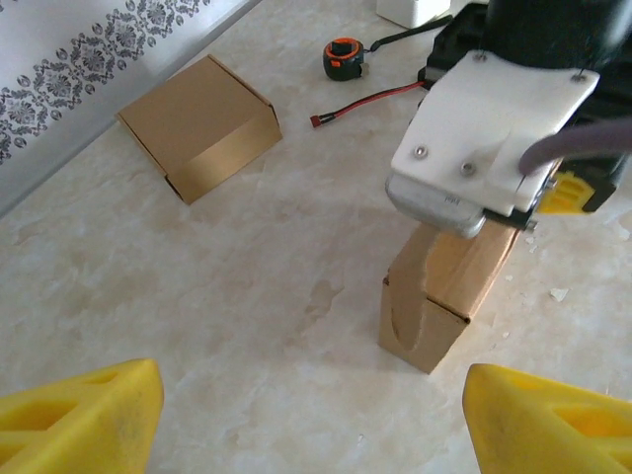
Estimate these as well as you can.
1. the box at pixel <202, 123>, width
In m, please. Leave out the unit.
0.149
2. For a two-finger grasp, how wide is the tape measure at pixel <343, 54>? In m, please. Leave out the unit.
0.053
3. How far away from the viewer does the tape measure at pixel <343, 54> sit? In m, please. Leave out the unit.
0.517
